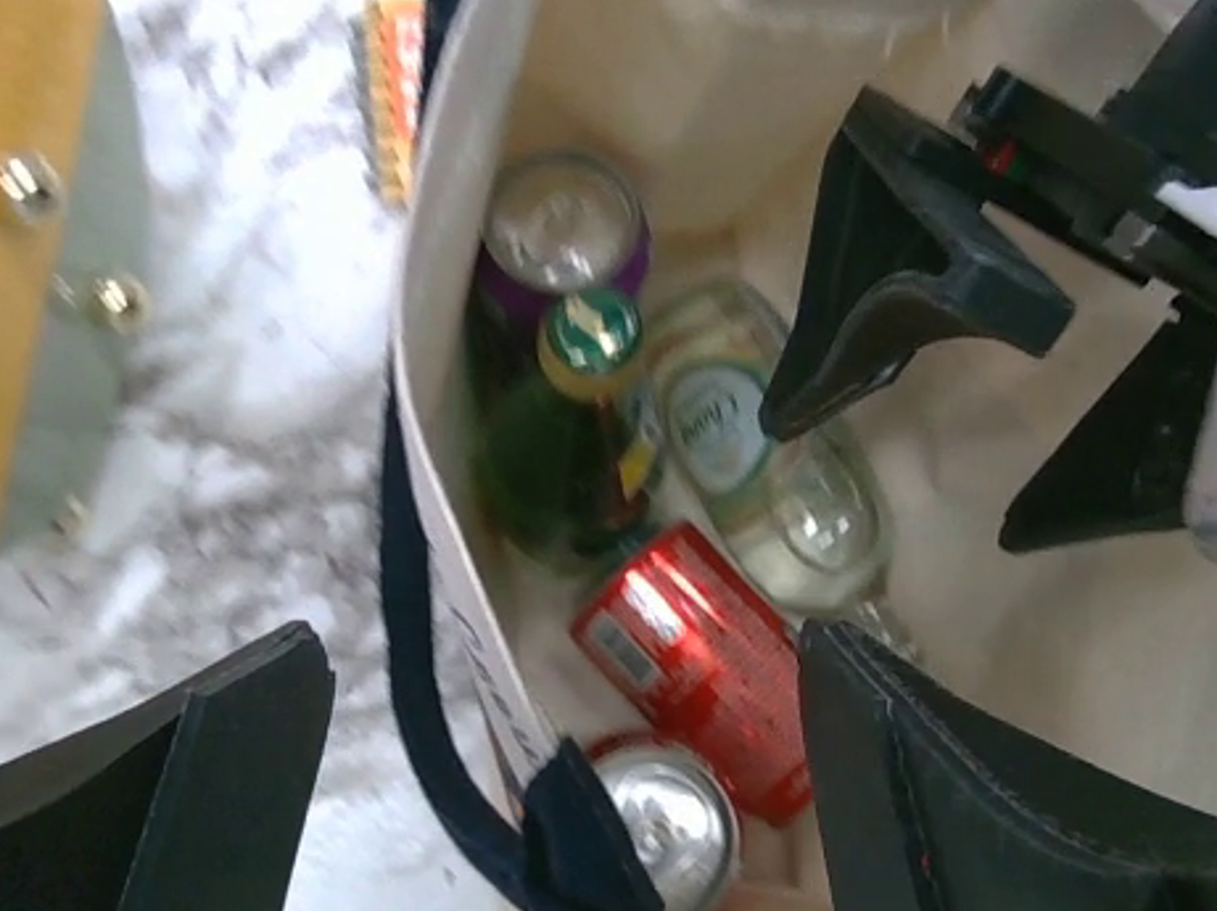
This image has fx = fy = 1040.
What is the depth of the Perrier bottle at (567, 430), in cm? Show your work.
Physical size ≈ 5.6 cm
Endpoints: (484, 430), (656, 430)
Size in pixels = 656 − 484 = 172 px
Depth = focal length × physical size / size in pixels = 1040 × 5.6 / 172 = 33.9 cm
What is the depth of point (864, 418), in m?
0.409
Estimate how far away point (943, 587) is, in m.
0.393
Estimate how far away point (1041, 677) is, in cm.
34.5
